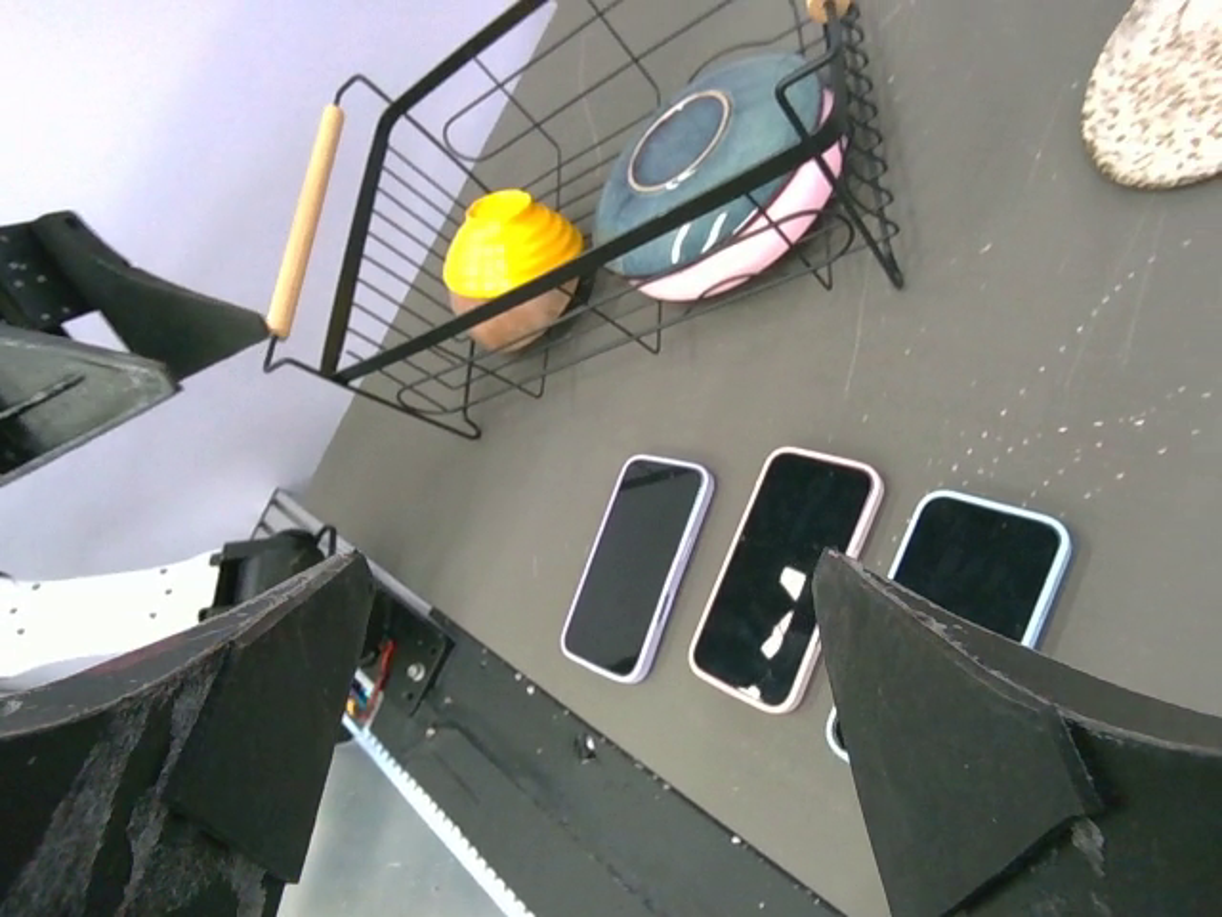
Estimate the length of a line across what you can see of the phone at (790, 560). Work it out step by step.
True size ≈ 15.2 cm
Endpoints: (736, 695), (832, 456)
Size in the image = √((832 − 736)² + (695 − 456)²) = 258 px
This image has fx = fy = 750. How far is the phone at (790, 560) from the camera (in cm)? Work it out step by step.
Depth = focal length × true size ÷ size in the image = 750 × 15.2 ÷ 258 = 44.2 cm
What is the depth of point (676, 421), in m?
0.549
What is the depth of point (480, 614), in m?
0.607
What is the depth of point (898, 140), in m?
0.517
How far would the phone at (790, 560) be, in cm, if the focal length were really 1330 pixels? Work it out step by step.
Depth = focal length × true size ÷ size in the image = 1330 × 15.2 ÷ 258 = 78.4 cm
